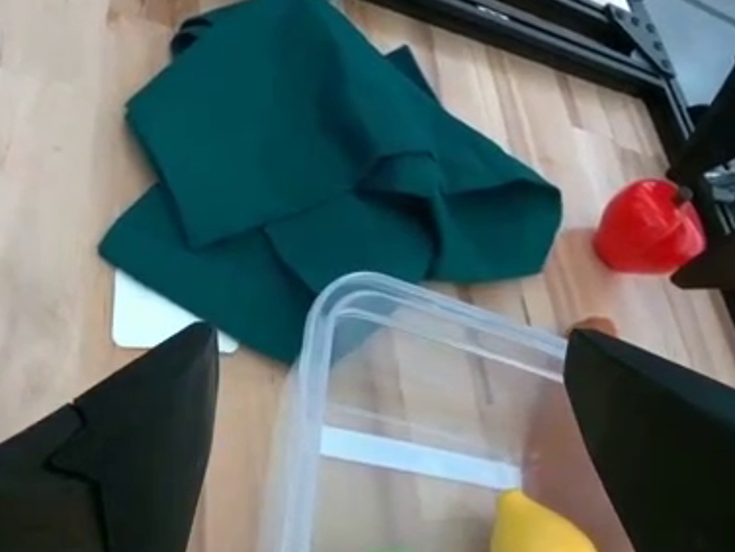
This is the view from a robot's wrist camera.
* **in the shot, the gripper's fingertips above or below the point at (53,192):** Below.
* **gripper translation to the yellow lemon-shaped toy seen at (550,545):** 7.3 cm right, 13.5 cm down, 9.1 cm forward.
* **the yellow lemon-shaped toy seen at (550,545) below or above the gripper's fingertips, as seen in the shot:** Below.
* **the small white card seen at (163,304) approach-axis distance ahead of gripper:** 13.1 cm.
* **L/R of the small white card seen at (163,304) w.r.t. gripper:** Left.
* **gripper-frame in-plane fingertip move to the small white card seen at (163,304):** 7.6 cm left, 5.3 cm down.
